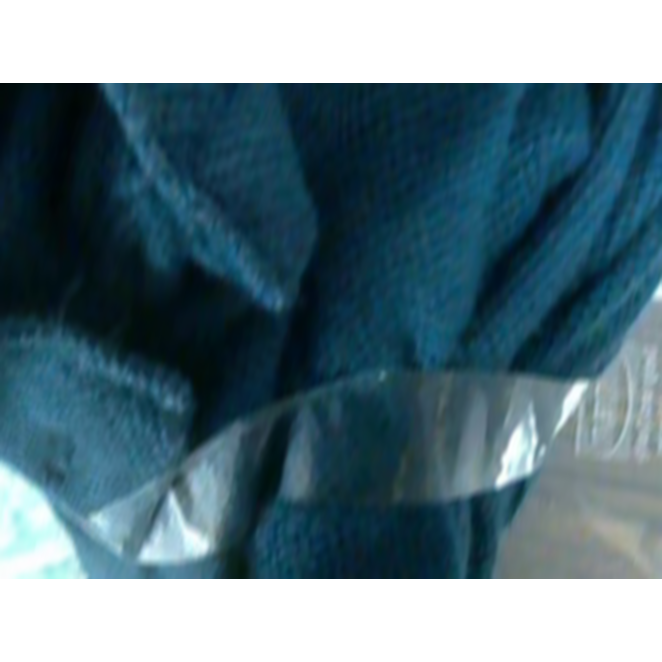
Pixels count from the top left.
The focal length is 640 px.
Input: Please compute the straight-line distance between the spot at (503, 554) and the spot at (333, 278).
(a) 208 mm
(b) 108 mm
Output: (b)
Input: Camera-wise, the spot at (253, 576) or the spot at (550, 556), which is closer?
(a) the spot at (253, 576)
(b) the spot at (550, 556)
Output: (a)
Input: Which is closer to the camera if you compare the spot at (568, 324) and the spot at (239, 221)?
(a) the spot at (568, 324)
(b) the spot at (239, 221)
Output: (b)
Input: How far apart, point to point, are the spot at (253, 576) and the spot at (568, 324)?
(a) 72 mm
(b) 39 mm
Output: (a)
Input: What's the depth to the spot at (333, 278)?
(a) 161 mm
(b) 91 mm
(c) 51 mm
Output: (b)
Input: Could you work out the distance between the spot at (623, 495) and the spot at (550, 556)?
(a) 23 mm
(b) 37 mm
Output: (a)
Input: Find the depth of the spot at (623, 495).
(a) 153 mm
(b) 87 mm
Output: (a)
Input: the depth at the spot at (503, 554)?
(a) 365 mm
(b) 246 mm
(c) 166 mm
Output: (c)
